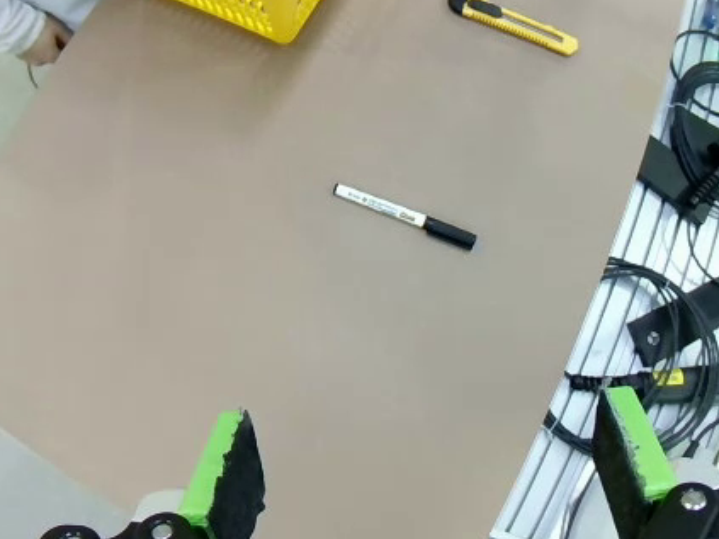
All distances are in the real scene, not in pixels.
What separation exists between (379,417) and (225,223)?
0.728 ft

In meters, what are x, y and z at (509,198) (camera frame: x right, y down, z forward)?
(0.141, -0.067, 0.567)

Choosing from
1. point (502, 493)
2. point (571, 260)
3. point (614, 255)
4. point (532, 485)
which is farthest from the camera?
point (614, 255)

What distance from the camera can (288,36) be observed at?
1.823 ft

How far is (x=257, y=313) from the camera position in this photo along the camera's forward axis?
54.1 cm

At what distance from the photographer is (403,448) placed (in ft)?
1.725

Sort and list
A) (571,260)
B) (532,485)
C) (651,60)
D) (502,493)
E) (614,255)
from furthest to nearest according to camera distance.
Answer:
(614,255), (532,485), (651,60), (571,260), (502,493)

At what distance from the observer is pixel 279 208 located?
1.827 feet

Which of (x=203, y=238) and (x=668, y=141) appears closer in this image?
(x=203, y=238)

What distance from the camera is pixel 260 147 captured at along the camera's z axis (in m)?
0.565

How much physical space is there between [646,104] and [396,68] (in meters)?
0.271

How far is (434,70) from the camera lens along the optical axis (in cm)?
58.6

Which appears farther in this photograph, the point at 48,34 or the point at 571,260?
the point at 48,34

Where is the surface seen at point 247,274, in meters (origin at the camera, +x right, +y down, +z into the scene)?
(-0.100, 0.005, 0.546)

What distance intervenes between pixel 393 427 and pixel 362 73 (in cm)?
33.5

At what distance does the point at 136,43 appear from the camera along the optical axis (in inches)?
22.80

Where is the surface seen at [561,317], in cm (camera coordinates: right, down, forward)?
(18.7, 4.6, 55.0)

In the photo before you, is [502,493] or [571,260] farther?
[571,260]

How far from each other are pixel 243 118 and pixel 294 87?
5.8cm

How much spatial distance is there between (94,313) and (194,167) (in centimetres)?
16.6

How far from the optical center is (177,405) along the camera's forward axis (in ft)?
1.722

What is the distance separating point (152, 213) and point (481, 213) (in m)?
0.308

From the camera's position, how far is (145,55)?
0.577 m
